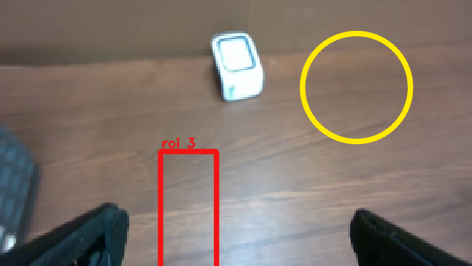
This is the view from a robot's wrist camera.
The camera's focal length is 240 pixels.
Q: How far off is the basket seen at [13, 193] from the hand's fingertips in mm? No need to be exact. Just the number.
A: 381
